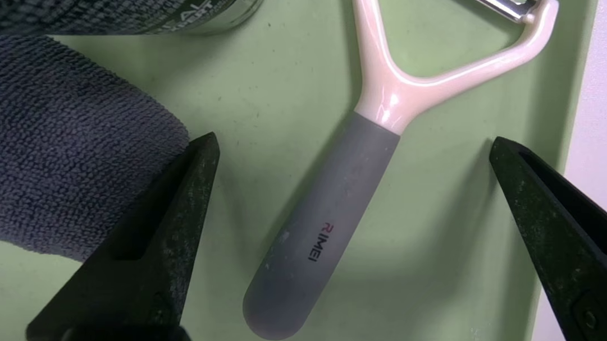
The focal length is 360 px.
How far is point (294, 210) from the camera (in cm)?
12.1
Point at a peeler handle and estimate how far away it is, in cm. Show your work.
Pixel: (310, 242)
Edge pixels: (290, 214), (346, 245)
Size in the image = √((346 - 290)² + (245 - 214)²) = 64 px
True size ≈ 2.1 cm
Distance from the camera = focal length × true size / size in the image = 360 × 2.1 / 64 = 11.8 cm
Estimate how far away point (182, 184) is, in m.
0.094
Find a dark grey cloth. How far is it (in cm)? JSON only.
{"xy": [76, 138], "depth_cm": 8.8}
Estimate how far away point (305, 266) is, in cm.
11.7
